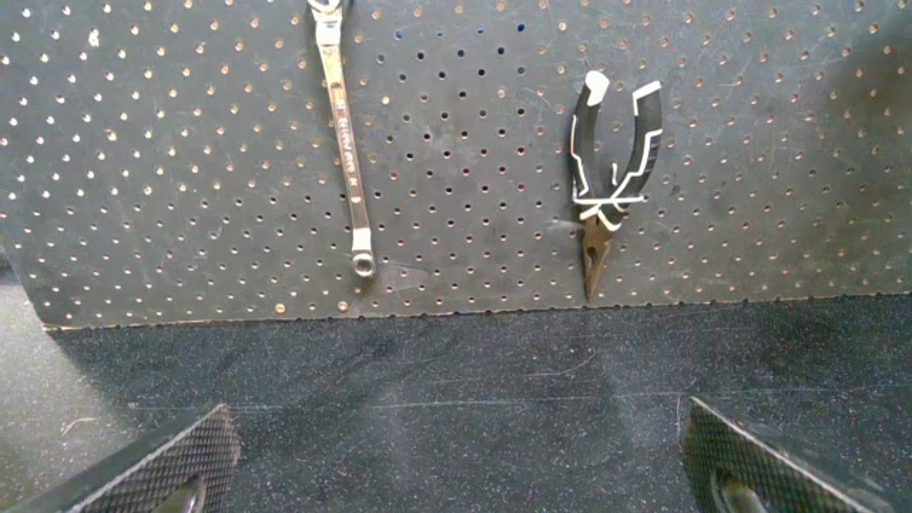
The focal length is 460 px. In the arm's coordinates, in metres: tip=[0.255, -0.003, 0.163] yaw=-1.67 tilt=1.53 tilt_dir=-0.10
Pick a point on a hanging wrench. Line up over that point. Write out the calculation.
Hanging wrench: at (342, 128)
Where the gripper would land: below the picture
Offset right in the picture ≈ -0.082 m
Offset up in the picture ≈ 0.234 m
Picture right, in the arm's axes = (cos(yaw), sin(yaw)) = (cos(-1.67), sin(-1.67)) = (-0.099, -0.995)
Picture up, in the arm's axes = (-sin(yaw), cos(yaw)) = (0.995, -0.099)
Move = offset right × picture right + offset up × picture up = -0.082 × (-0.099, -0.995) + 0.234 × (0.995, -0.099) = (0.241, 0.058) m
Goal = tip + move = (0.255, -0.003) + (0.241, 0.058) = (0.496, 0.055) m
Length of the move = √(0.241² + 0.058²) = 0.248 m
Lined up before the move (within 0.02 m)? 0.248 ≥ 0.02, so no
